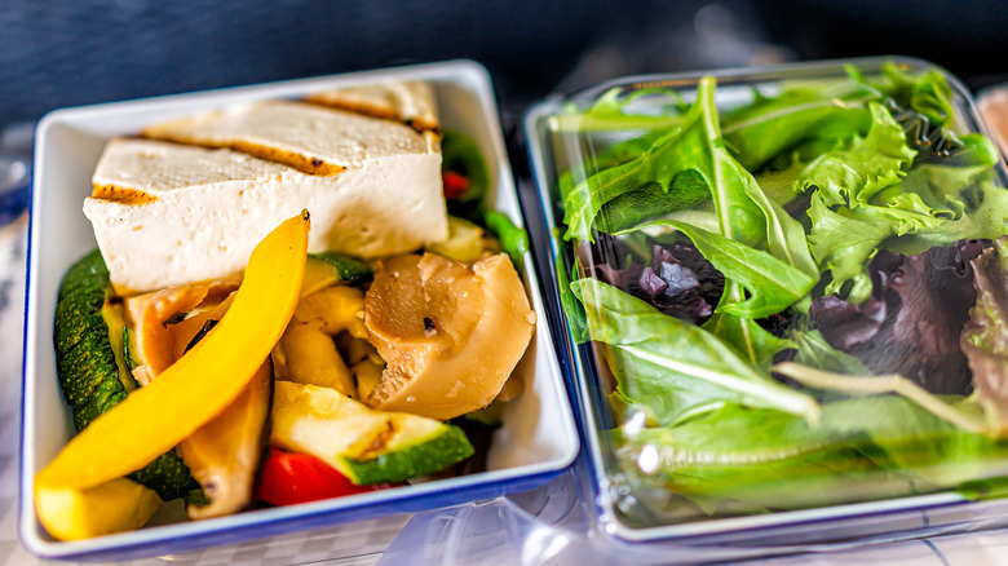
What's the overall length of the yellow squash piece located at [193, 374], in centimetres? 6.7 centimetres
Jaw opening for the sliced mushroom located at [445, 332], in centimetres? 3.5 centimetres
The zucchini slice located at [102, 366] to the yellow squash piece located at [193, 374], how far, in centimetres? 2.2 centimetres
